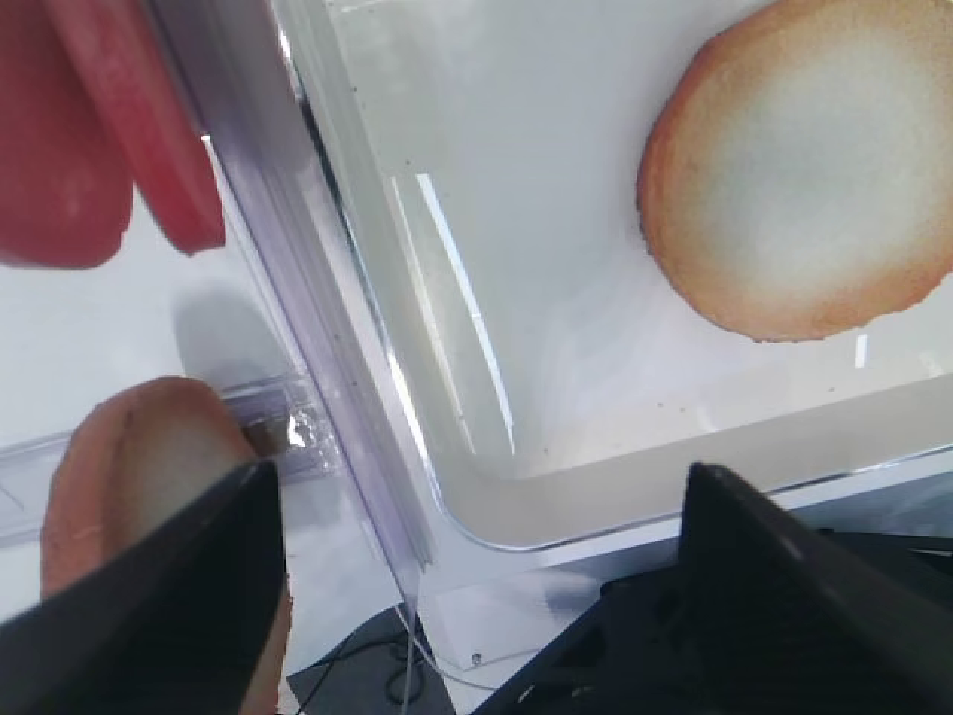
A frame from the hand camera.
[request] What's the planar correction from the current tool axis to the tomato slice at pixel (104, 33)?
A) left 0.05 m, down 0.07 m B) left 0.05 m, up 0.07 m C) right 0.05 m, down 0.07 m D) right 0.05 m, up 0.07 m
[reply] B
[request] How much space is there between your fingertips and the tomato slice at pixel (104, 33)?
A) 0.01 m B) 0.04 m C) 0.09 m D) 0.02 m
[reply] C
